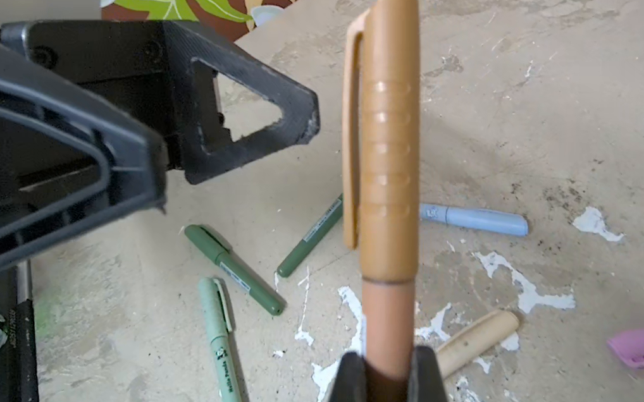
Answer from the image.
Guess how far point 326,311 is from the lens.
325 millimetres
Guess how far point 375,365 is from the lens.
92 millimetres
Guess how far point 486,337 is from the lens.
257 millimetres
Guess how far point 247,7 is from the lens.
694 millimetres
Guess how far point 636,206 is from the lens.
272 millimetres
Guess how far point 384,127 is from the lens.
87 millimetres
